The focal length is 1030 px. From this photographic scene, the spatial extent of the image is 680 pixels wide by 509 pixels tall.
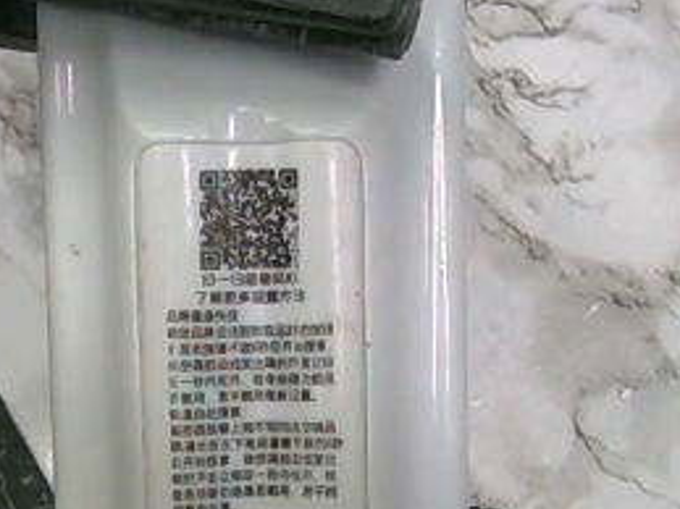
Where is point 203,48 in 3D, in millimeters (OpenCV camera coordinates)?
(-15, -22, 113)

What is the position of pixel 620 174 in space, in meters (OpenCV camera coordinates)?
(0.090, -0.025, 0.340)

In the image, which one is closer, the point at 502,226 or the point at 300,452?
the point at 300,452

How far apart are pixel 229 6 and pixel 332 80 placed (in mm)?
14

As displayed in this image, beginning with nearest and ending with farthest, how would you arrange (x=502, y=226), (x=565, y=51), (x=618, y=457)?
(x=618, y=457) → (x=502, y=226) → (x=565, y=51)

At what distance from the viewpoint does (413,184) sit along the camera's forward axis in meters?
0.114

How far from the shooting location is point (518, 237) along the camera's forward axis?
335 mm

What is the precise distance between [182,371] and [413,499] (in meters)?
0.029

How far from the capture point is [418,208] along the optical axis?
0.374 ft

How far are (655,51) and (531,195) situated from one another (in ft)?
0.218

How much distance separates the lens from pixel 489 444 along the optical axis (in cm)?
31.0

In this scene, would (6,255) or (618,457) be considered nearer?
(618,457)

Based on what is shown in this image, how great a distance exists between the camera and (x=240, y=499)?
109 mm

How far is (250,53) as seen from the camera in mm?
113

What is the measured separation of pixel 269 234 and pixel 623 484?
222 millimetres

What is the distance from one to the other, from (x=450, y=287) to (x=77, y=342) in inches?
1.64

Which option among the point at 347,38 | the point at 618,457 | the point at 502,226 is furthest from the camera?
the point at 502,226

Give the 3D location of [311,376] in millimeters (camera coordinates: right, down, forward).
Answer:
(-3, 13, 110)

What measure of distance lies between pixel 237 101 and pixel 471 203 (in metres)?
0.235

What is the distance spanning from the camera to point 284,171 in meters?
0.112

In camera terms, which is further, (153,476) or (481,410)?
(481,410)

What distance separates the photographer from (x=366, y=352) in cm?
11.1

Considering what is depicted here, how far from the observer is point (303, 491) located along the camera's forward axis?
0.359ft
